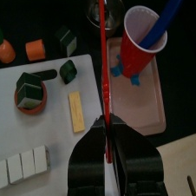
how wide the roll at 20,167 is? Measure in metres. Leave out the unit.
0.022
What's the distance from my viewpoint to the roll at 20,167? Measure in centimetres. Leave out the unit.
25.0
